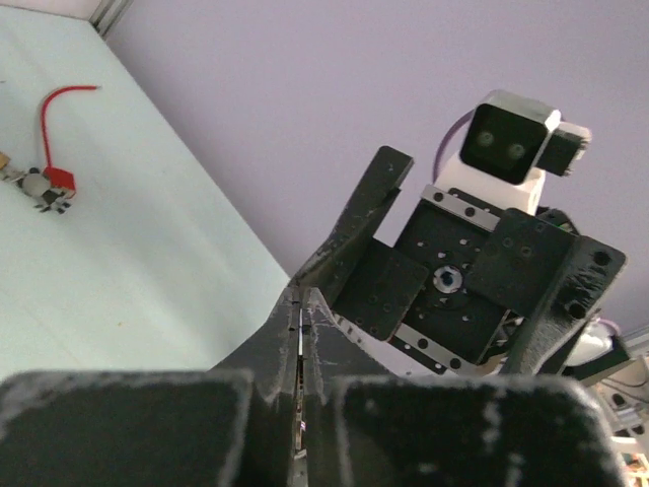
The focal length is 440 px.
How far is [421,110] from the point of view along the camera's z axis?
2.382ft

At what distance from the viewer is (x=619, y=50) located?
632mm

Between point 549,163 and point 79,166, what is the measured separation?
0.560 meters

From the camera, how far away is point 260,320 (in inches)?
27.17

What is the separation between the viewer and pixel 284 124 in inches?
31.30

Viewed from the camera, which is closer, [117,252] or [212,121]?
[117,252]

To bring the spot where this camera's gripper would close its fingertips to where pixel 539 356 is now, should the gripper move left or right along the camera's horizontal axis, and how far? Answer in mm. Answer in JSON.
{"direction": "right", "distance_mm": 93}

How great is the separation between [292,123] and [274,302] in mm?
324

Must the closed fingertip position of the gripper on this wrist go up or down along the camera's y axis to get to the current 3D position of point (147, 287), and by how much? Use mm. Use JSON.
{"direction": "down", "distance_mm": 37}

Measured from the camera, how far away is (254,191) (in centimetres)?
85.3

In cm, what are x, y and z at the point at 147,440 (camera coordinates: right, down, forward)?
(-1.3, 1.4, 3.1)

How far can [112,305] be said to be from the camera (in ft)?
1.627

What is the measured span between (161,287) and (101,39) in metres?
0.511

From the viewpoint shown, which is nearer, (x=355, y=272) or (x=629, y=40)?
(x=355, y=272)

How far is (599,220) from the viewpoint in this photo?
2.326ft

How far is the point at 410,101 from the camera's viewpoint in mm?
726

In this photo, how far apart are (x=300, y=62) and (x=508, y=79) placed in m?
0.339

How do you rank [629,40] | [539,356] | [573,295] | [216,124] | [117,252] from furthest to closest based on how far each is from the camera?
[216,124], [629,40], [117,252], [573,295], [539,356]

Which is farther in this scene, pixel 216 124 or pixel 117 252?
pixel 216 124

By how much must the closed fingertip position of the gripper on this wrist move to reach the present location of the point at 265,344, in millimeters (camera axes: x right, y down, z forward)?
(-5, 3, -56)

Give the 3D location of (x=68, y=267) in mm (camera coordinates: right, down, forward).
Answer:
(-288, 27, 477)

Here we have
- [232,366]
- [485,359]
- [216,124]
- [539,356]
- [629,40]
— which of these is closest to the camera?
[232,366]

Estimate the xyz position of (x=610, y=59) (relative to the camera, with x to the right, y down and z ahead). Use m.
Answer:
(0.412, -0.265, 0.638)

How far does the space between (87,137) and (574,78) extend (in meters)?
0.719

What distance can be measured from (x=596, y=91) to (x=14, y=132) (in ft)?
2.626

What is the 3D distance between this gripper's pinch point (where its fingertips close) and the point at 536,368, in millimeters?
98

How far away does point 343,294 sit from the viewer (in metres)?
0.250
